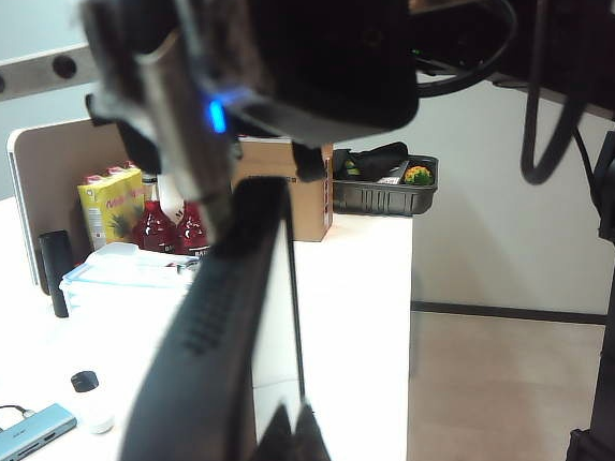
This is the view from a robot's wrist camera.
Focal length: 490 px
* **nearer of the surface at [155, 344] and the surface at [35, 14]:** the surface at [155, 344]
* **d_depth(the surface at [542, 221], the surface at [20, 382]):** 1.5m
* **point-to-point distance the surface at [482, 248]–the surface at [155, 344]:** 1.8m
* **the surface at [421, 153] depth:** 2.2m
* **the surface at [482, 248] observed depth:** 2.3m
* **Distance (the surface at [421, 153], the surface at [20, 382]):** 1.8m
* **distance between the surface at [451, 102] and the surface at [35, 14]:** 1.8m
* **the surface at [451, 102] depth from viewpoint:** 2.1m
